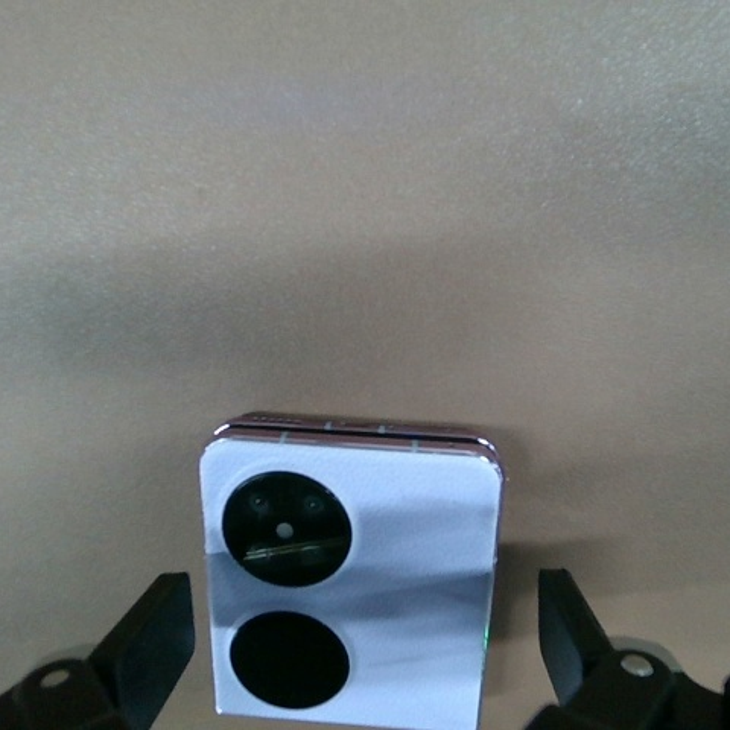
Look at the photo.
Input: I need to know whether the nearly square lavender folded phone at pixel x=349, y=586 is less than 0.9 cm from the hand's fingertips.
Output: No
